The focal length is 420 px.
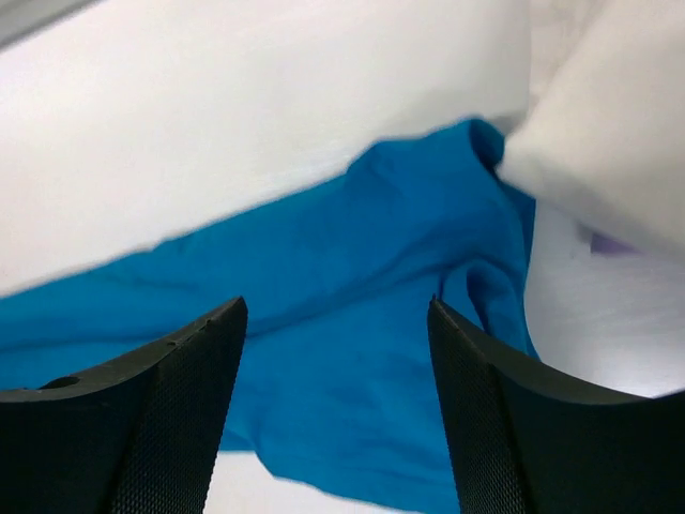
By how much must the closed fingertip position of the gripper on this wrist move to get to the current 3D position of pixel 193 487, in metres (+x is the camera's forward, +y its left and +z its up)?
(-0.047, 0.033, -0.038)

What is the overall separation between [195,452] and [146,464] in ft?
0.083

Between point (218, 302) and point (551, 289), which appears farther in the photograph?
point (218, 302)

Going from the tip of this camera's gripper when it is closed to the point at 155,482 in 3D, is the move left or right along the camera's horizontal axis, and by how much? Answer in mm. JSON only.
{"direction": "left", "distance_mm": 33}

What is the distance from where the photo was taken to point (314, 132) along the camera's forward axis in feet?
0.852

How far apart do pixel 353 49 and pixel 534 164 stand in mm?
134

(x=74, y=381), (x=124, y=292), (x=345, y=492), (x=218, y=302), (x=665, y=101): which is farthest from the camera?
(x=124, y=292)

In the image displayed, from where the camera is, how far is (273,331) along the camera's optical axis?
277 millimetres

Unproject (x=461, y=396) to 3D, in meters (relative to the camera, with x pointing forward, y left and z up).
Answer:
(0.104, -0.027, -0.035)

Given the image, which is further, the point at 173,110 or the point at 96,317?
the point at 96,317

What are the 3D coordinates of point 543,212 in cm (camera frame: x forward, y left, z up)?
(22.5, -10.3, 2.2)

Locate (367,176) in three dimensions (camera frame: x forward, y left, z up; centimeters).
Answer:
(24.2, -0.9, 4.5)

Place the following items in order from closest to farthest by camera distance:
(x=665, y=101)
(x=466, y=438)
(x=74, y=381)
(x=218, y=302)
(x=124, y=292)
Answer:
1. (x=74, y=381)
2. (x=466, y=438)
3. (x=665, y=101)
4. (x=218, y=302)
5. (x=124, y=292)

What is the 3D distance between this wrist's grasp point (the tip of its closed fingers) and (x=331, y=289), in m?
0.113

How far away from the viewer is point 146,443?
79mm

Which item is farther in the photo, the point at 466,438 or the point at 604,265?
the point at 604,265

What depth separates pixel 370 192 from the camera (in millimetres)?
243

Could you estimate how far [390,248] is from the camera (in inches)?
9.67

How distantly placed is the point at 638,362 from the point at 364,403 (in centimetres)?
15.4

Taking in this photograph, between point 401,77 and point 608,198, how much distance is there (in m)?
0.131

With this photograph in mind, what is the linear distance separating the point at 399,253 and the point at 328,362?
3.32 inches

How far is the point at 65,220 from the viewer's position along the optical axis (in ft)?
1.101

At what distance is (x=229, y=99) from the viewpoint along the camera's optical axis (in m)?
0.275

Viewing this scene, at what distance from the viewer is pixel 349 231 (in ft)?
0.825

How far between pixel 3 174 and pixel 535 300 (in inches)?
16.72

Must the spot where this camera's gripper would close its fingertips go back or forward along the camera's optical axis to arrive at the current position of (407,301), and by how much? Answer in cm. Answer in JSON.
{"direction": "forward", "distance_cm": 9.5}

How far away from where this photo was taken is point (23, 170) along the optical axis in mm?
344
